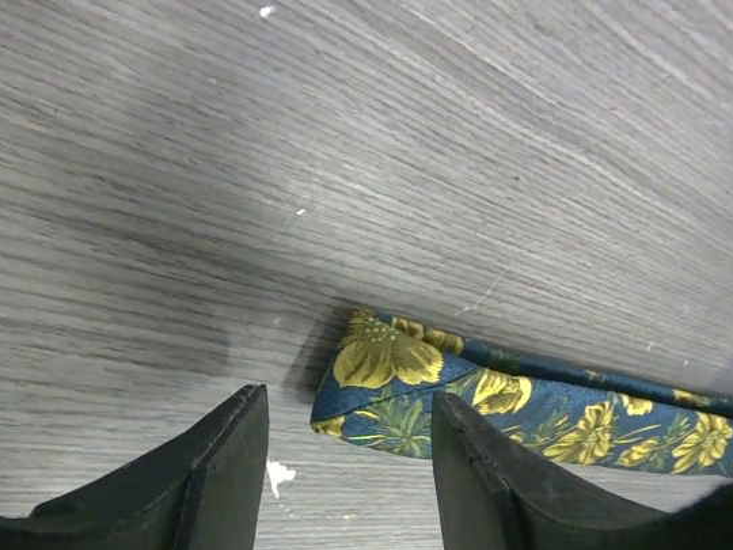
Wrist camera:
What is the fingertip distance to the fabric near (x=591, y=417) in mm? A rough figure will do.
114

